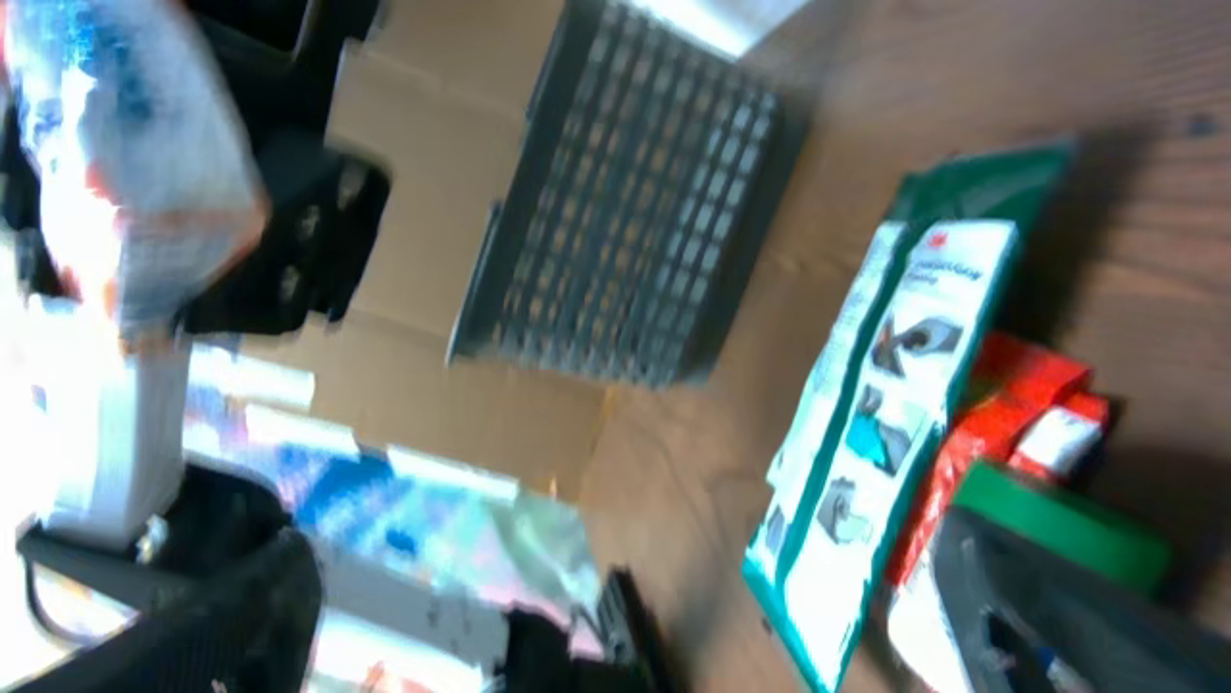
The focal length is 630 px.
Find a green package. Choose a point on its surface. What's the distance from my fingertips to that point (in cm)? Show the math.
Where the fingertips would meet: pixel (608, 573), depth ≈ 9.5 cm
Green package: pixel (887, 382), depth ≈ 32.7 cm
Ahead = object depth - fingertip depth = 32.7 - 9.5 = 23.2 cm
Right of the fingertips ≈ 14.6 cm
Down from the fingertips ≈ -1.5 cm
Straight-line distance = √(ahead² + right² + down²) = √(23.2² + 14.6² + (-1.5)²) = 27.5 cm
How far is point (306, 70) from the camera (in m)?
0.184
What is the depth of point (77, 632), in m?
0.365
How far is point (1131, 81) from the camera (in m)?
0.301
